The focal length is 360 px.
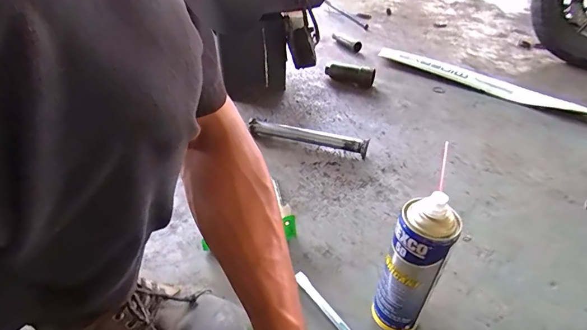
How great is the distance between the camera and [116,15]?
134 mm

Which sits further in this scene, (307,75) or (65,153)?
(307,75)

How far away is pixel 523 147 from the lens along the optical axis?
830mm

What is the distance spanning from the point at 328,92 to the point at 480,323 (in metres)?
0.691

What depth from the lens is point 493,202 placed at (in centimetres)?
69.3

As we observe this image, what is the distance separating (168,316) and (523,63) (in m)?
1.335

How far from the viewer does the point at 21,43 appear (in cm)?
11.2

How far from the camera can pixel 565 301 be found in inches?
21.21

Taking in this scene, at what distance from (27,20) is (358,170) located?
2.268ft

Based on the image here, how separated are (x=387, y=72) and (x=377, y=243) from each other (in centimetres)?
71.2

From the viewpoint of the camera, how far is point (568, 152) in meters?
0.854

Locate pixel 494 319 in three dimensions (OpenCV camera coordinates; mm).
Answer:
(285, 219, 512)

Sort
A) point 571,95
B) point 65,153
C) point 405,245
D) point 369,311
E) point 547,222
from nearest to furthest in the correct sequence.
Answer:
1. point 65,153
2. point 405,245
3. point 369,311
4. point 547,222
5. point 571,95

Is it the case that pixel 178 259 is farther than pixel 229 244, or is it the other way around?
pixel 178 259

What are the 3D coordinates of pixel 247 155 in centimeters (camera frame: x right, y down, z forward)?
(-4.1, -0.8, 32.4)

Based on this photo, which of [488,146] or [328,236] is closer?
[328,236]

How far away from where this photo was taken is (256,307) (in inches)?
12.09

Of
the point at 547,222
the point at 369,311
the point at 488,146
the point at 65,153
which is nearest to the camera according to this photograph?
the point at 65,153

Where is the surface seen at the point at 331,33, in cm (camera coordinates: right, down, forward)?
(14.4, -49.2, 135.6)

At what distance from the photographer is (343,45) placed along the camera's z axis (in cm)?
128.8

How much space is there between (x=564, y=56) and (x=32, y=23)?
151.7 centimetres

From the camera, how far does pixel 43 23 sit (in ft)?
0.378

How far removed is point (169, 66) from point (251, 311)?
0.759ft
